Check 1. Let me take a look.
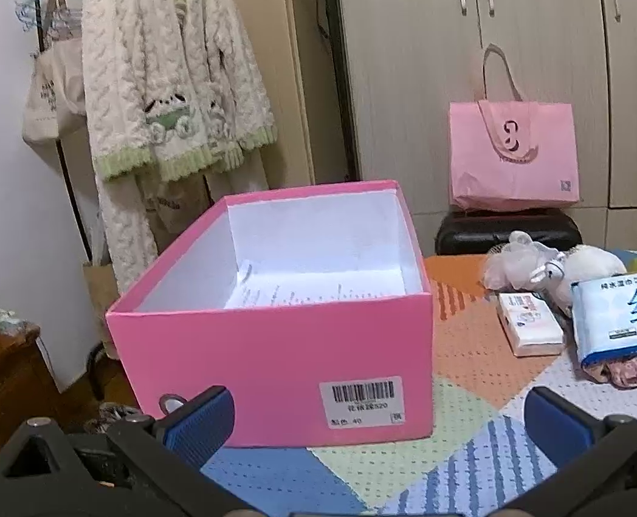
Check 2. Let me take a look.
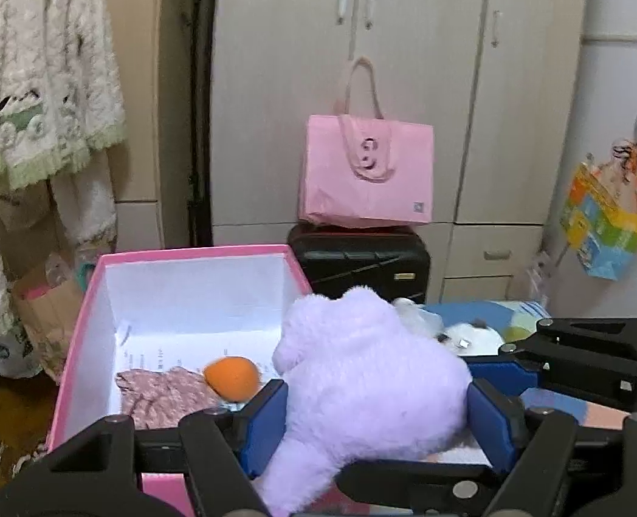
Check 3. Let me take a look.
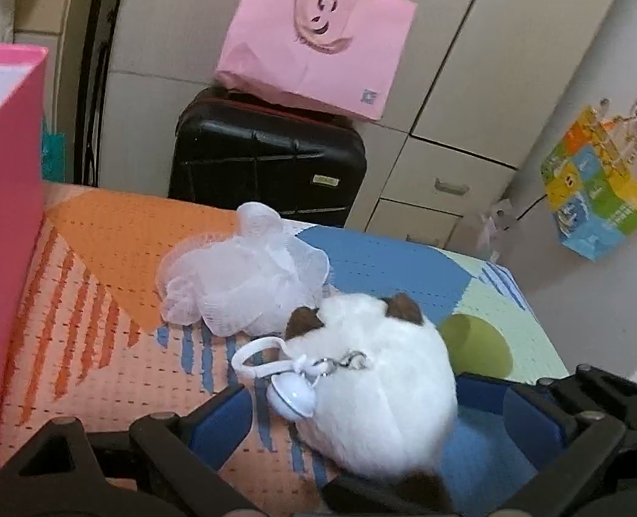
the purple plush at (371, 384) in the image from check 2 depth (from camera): 14.3 cm.
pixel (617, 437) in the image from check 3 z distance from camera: 7.6 cm.
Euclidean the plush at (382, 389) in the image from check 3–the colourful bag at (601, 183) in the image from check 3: 75.7 cm.
